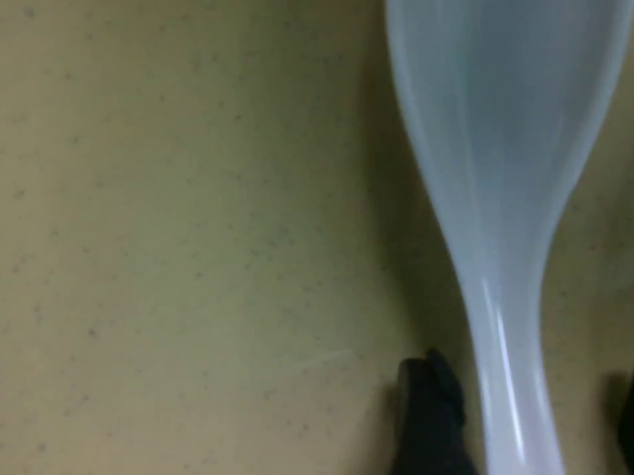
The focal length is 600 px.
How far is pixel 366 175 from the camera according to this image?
121 mm

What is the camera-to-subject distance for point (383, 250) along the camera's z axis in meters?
0.124

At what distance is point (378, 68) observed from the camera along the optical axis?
118mm

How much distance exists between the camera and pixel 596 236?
0.449 ft

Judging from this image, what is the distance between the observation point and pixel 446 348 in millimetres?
127

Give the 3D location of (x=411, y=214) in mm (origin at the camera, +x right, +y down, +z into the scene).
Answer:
(19, -5, 124)

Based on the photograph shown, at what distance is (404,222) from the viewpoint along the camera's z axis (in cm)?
12.4

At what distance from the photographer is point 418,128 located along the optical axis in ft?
0.398

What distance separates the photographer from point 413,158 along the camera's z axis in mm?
122

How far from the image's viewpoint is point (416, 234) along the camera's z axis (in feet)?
0.408
